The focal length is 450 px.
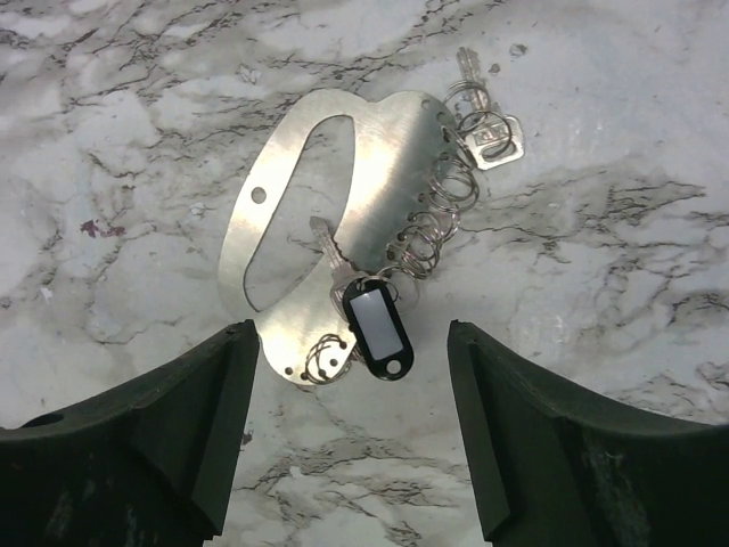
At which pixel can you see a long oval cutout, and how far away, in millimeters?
(310, 203), 214 millimeters

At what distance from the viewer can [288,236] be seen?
217 millimetres

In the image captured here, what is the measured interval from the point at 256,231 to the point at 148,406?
14.6cm

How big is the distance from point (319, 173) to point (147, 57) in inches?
3.97

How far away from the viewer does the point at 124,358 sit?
24.0cm

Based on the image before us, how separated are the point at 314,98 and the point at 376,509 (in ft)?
0.688

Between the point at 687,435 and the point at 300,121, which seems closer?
the point at 687,435

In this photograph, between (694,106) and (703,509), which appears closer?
(703,509)

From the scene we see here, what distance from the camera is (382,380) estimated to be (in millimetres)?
223

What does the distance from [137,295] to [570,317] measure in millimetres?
217

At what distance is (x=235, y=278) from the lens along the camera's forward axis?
0.224 meters

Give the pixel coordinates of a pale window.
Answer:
[376,326]

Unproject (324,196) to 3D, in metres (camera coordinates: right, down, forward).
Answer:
(-0.021, -0.038, 0.212)

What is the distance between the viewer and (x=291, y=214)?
0.707ft

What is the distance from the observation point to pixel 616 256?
0.654ft

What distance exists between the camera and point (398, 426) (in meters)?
0.226

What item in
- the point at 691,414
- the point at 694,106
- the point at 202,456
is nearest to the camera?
the point at 202,456

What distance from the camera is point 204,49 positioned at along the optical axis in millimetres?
208

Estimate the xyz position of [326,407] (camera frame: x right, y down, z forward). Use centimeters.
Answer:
(-2.1, 6.7, 22.9)
